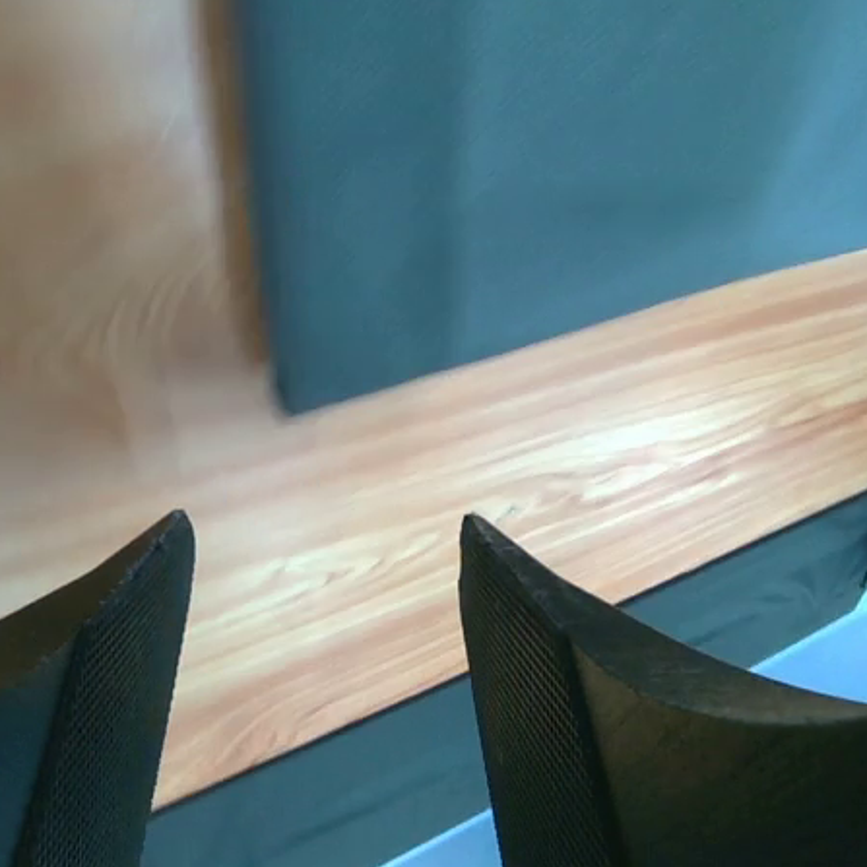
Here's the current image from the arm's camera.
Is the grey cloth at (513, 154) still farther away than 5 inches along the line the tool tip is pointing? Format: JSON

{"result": false}

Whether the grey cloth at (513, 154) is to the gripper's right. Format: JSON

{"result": true}

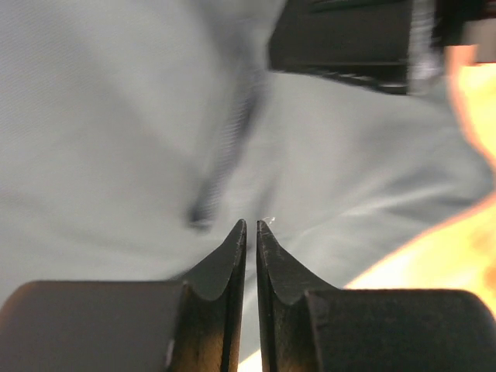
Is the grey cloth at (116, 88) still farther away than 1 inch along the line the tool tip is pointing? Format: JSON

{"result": true}

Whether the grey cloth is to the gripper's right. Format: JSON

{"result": false}

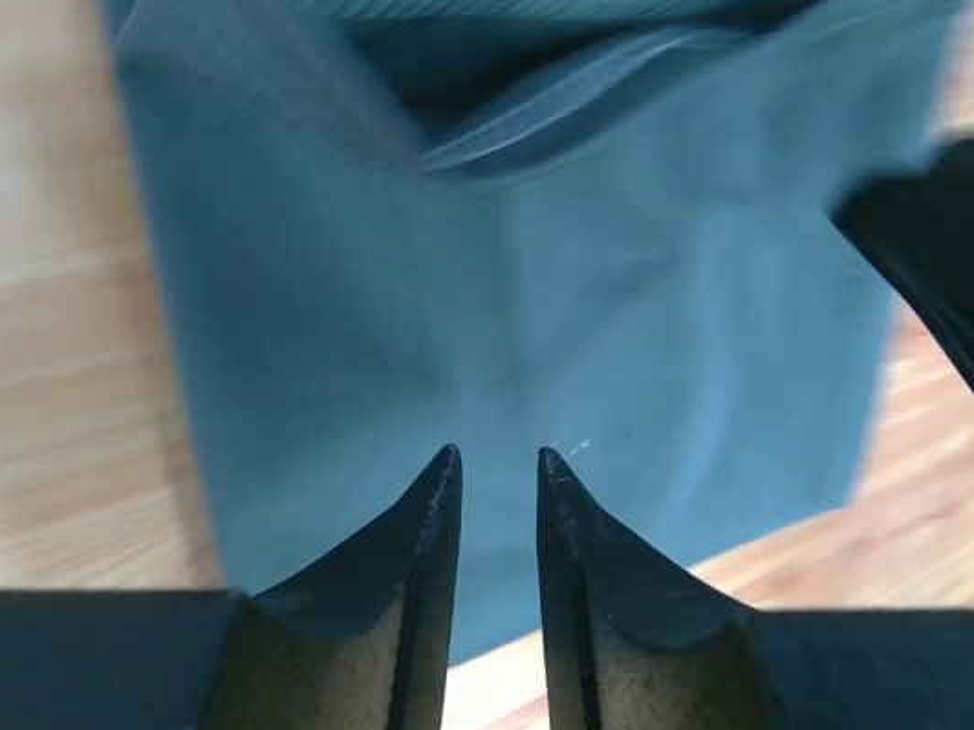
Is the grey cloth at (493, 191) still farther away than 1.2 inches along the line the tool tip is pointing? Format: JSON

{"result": true}

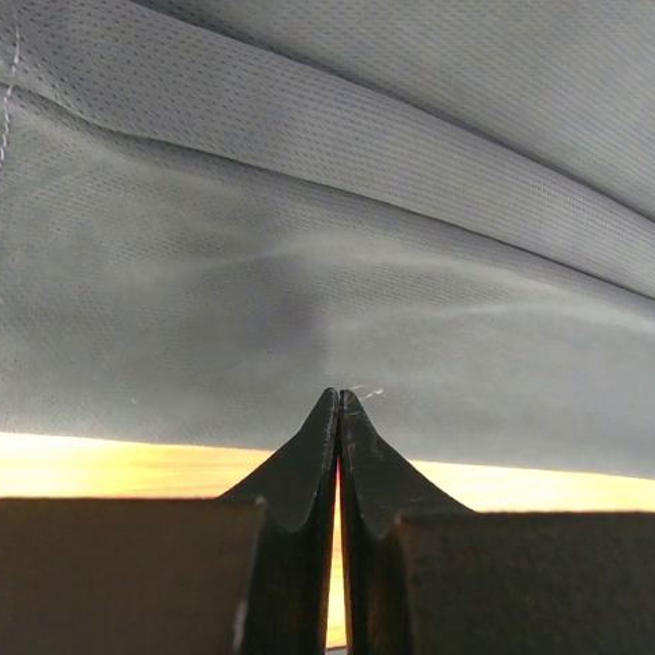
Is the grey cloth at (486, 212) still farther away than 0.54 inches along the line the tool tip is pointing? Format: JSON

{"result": true}

